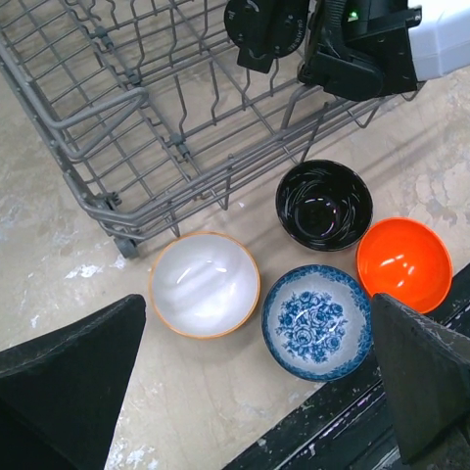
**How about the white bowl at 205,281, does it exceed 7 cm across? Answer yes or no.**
Yes.

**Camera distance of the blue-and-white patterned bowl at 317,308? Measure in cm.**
Estimated at 44.1 cm.

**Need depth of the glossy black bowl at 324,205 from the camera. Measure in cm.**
Roughly 47.6 cm from the viewpoint.

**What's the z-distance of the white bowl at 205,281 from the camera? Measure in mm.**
The camera is 428 mm from the white bowl at 205,281.

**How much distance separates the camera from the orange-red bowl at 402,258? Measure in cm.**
Maybe 45.8 cm.

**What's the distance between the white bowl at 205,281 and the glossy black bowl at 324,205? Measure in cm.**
17.3 cm

